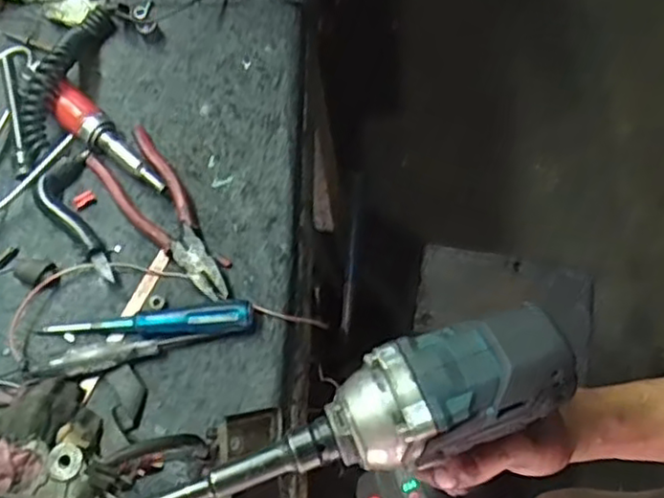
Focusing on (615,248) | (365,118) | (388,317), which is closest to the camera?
(388,317)

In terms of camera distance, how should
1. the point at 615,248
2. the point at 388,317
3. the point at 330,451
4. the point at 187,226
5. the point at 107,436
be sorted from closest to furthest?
the point at 330,451 < the point at 107,436 < the point at 187,226 < the point at 388,317 < the point at 615,248

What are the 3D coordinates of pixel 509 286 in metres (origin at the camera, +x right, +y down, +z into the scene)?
(0.259, 0.055, 0.981)

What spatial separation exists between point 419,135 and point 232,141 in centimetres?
103.2

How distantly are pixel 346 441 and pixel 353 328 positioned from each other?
756 millimetres

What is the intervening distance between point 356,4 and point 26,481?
1.152 m

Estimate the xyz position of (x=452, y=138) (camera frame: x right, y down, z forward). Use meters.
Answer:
(0.297, -0.273, 1.659)

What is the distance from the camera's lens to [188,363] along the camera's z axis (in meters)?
0.610

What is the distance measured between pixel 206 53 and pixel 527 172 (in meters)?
1.153

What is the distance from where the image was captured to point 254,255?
0.640 m

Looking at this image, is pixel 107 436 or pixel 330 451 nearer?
pixel 330 451

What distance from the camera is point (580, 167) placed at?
165.5cm

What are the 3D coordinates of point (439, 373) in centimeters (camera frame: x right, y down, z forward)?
(5.4, 6.2, 33.8)

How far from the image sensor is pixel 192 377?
0.607 meters

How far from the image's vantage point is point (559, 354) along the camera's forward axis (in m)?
0.339

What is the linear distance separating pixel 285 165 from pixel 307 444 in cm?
36.8

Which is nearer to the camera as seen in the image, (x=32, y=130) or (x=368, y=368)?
(x=368, y=368)

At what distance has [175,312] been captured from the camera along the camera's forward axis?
1.990 feet

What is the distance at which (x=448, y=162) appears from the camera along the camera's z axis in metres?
1.683

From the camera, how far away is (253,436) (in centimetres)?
45.4

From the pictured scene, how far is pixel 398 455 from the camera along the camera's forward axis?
0.340 m

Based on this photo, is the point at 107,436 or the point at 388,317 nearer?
the point at 107,436

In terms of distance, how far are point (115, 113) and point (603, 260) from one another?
112.0 cm
